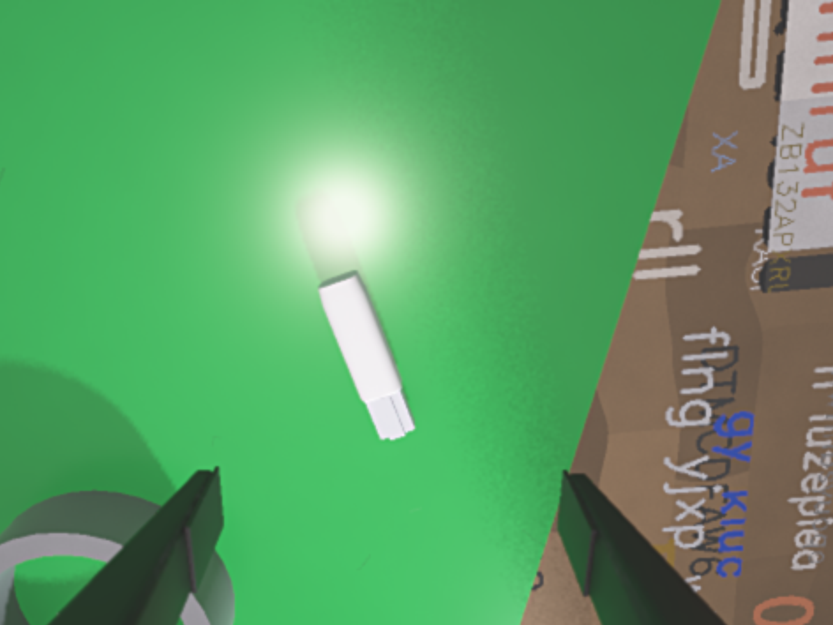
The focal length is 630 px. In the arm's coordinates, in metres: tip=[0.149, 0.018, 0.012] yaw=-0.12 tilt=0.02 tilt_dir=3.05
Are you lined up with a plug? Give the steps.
Plug: pixel (366, 352)
Going straight down, the gripper lands at: (397, 355)
Offset right in the image ~ -0.010 m
Offset up in the image ~ 0.006 m
Image right, in the arm's axes = (cos(yaw), sin(yaw)) = (cos(-0.12), sin(-0.12)) = (0.993, -0.120)
Image up, in the arm's axes = (-sin(yaw), cos(yaw)) = (0.120, 0.993)
Move = offset right * image right + offset up * image up = -0.010 * (0.993, -0.120) + 0.006 * (0.120, 0.993) = (-0.009, 0.007) m
New position = tip + move = (0.149, 0.018) + (-0.009, 0.007) = (0.140, 0.025) m
Length of the move = sqrt((-0.009)**2 + 0.007**2) = 0.011 m
Lined up (within 0.02 m)? 0.011 < 0.02, so yes
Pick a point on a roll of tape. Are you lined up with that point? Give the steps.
Roll of tape: pixel (71, 534)
Going straight down, the gripper lands at: (397, 355)
Offset right in the image ~ -0.103 m
Offset up in the image ~ -0.054 m
Image right, in the arm's axes = (cos(yaw), sin(yaw)) = (cos(-0.12), sin(-0.12)) = (0.993, -0.120)
Image up, in the arm's axes = (-sin(yaw), cos(yaw)) = (0.120, 0.993)
Move = offset right * image right + offset up * image up = -0.103 * (0.993, -0.120) + (-0.054) * (0.120, 0.993) = (-0.109, -0.041) m
New position = tip + move = (0.149, 0.018) + (-0.109, -0.041) = (0.040, -0.023) m
Length of the move = sqrt((-0.109)**2 + (-0.041)**2) = 0.116 m
Lined up (within 0.02 m)? 0.116 >= 0.02, so no
